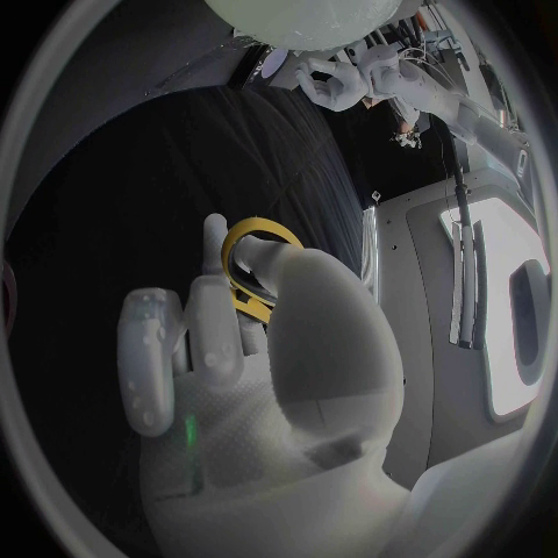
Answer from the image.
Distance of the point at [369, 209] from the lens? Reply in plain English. It's about 2.32 m away.
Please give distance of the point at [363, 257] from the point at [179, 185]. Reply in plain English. I'd say 2.09 m.
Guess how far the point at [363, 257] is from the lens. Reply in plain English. The depth is 1.88 m.
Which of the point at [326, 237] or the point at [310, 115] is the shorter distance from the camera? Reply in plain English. The point at [326, 237] is the nearer one.
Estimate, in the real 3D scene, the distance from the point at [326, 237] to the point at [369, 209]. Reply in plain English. roughly 1.86 m
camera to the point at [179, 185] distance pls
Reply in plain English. Its depth is about 0.42 m.
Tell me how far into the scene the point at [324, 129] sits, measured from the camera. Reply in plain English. The camera is 1.62 m from the point at [324, 129].
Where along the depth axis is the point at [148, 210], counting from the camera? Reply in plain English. Estimated at 0.34 m.
